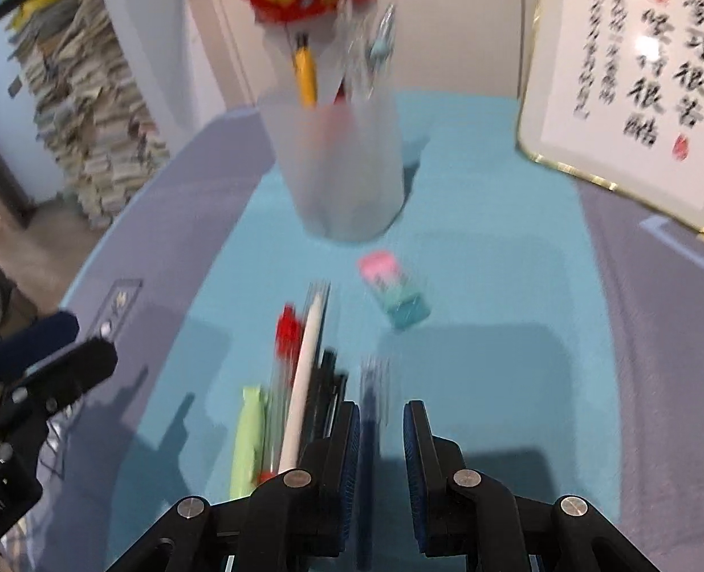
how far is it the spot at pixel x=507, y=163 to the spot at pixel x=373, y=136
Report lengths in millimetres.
approx. 137 millimetres
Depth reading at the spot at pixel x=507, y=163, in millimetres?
approx. 249 millimetres
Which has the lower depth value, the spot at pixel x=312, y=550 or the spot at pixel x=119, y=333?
the spot at pixel x=312, y=550
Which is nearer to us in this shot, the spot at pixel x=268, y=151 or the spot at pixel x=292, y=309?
the spot at pixel x=292, y=309
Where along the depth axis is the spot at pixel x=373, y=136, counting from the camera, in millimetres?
approx. 171 millimetres
